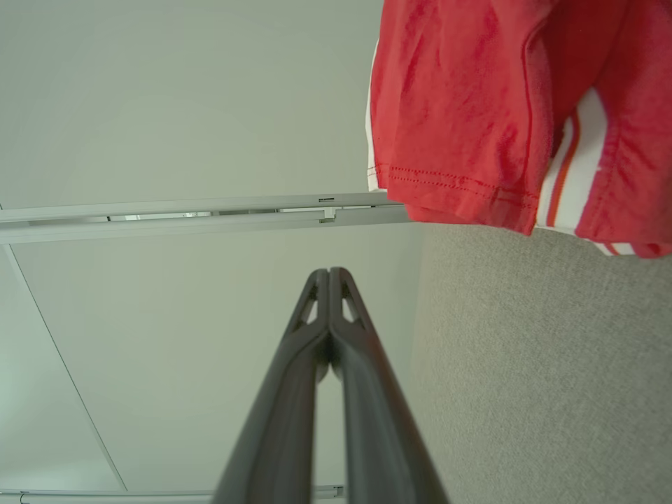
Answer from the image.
camera distance difference the spot at column 596, row 404 vs the spot at column 512, row 113 - 2.9 centimetres
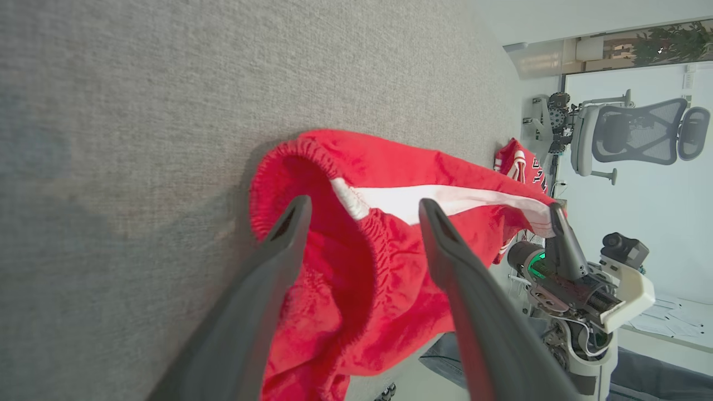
camera distance difference the spot at column 653, row 48 vs the spot at column 163, row 18 - 241.9 centimetres
